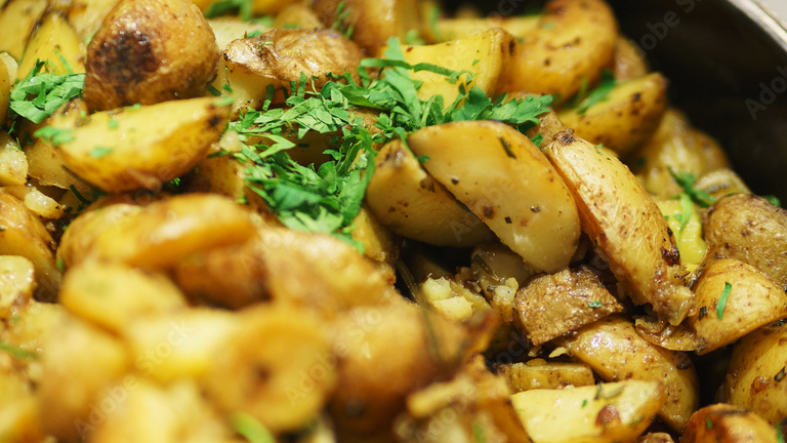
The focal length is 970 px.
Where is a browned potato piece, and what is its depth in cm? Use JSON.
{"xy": [623, 226], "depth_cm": 26.5}
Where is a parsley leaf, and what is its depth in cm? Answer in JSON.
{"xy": [42, 93], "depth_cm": 27.6}
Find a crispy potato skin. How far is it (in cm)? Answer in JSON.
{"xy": [150, 50], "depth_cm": 25.7}
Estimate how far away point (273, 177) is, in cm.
26.4
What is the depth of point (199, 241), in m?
0.220
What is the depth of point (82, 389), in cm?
20.0
